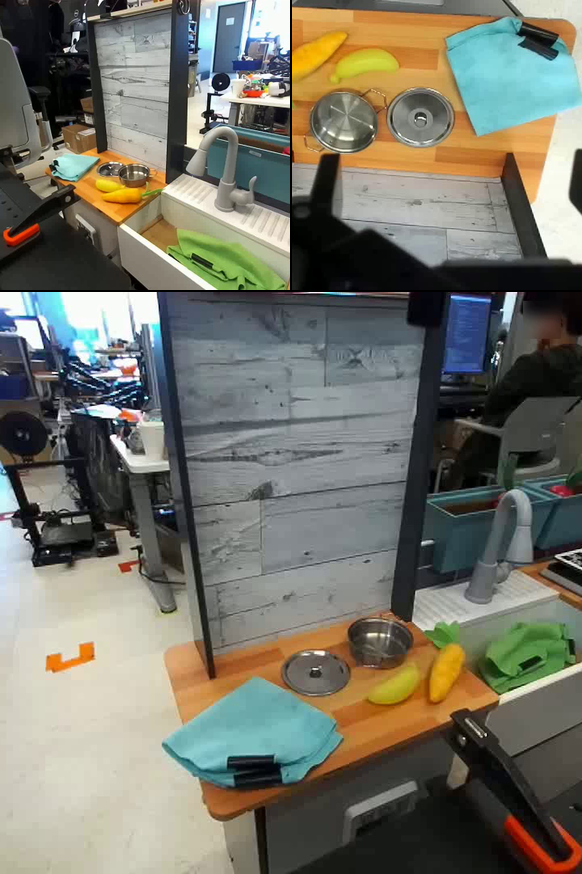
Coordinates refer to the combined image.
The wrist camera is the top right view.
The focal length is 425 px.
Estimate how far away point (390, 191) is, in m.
0.610
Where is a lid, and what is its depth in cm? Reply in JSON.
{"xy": [419, 118], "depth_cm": 61.0}
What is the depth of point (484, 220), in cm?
56.0
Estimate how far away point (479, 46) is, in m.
0.544
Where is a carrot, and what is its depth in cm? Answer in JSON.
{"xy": [310, 57], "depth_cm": 55.6}
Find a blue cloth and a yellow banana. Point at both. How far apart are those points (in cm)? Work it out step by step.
Blue cloth: pixel (517, 79), depth ~ 55.7 cm
Yellow banana: pixel (365, 62), depth ~ 56.0 cm
Difference across the image ~ 20.0 cm
Depth difference = 56.0 - 55.7 = 0.3 cm
Distance = sqrt(difference across the image**2 + depth difference**2) = sqrt(20.0**2 + 0.3**2) = 20.0 cm
